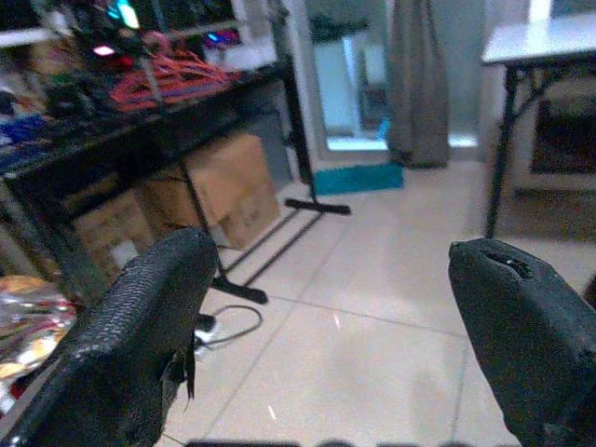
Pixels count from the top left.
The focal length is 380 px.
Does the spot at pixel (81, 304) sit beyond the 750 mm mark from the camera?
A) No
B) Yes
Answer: B) Yes
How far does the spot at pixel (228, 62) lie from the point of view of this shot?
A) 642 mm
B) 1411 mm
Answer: B) 1411 mm
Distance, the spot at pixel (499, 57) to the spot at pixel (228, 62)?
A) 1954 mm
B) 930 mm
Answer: B) 930 mm
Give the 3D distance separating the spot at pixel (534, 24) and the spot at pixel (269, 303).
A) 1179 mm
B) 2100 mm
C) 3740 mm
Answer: A) 1179 mm
